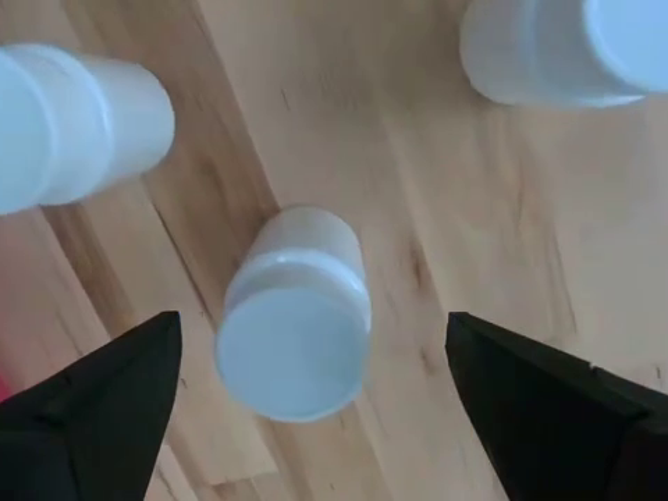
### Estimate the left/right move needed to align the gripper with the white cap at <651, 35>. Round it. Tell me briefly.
About 5 cm to the right, I think.

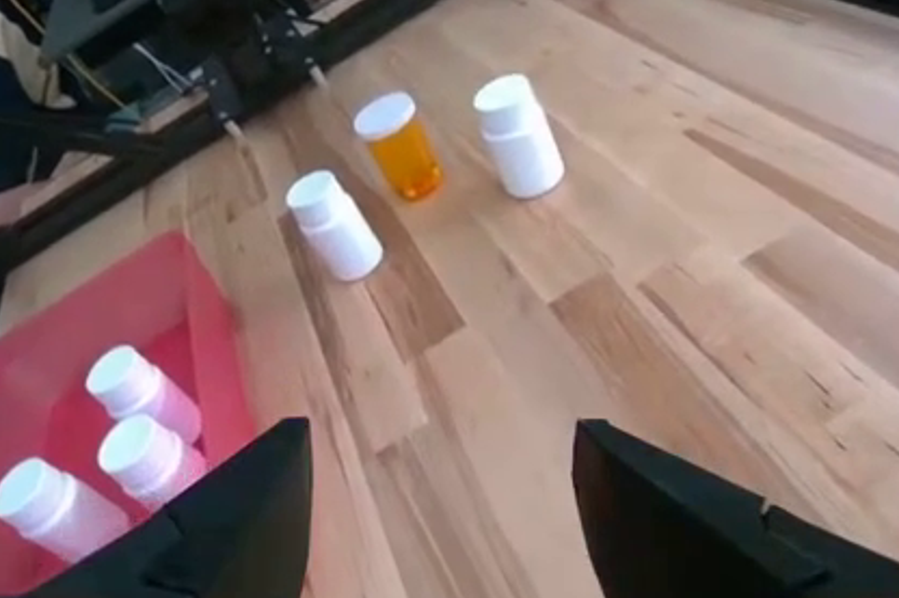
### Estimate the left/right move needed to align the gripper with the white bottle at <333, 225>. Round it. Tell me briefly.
About 4 cm to the left, I think.

